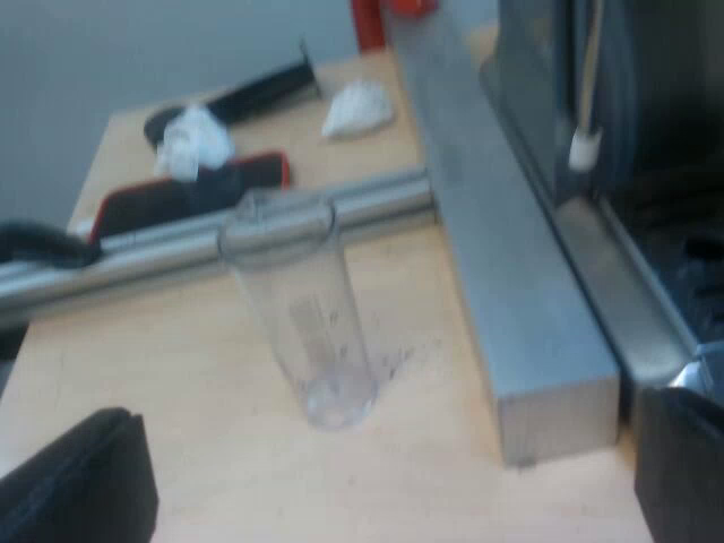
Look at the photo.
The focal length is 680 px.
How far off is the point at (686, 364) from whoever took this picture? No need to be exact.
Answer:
~264 millimetres
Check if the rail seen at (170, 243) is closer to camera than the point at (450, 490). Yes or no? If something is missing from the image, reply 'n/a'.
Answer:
No
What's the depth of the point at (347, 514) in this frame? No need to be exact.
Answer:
~308 millimetres
